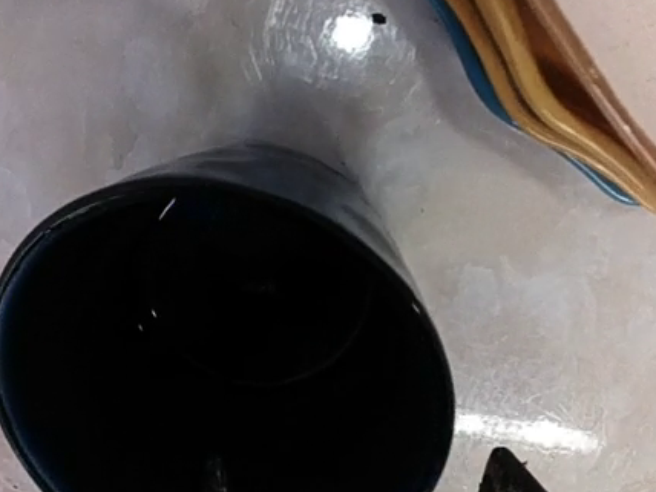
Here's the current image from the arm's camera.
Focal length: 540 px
<question>Is the spot at pixel column 485, row 129 out past 20 cm from the camera?</question>
<answer>nope</answer>
<question>Work out how far the spot at pixel column 9, row 112 is from the camera's viewpoint. A rough figure will do.</question>
<answer>16 cm</answer>
<question>Need the farther of the spot at pixel column 413, row 117 and the spot at pixel column 534, row 69 from the camera.</question>
<answer>the spot at pixel column 413, row 117</answer>
<question>Range to the spot at pixel column 465, row 5? A rough figure will do.</question>
<answer>10 cm</answer>
<question>How far is the spot at pixel column 115, row 198 from where the picture was taken? A rough figure will do.</question>
<answer>8 cm</answer>
<question>In this picture, how far from the camera is the spot at pixel column 31, row 55? A rough figure will do.</question>
<answer>15 cm</answer>
